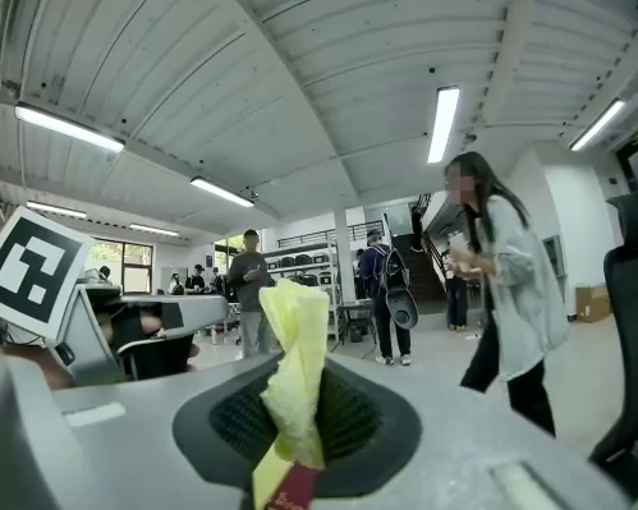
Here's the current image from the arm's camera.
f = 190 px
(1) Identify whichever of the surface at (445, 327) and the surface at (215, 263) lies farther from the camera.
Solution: the surface at (215, 263)
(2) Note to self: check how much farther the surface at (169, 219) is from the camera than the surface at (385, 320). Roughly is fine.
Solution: 4 ft
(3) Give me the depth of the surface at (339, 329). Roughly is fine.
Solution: 11 ft
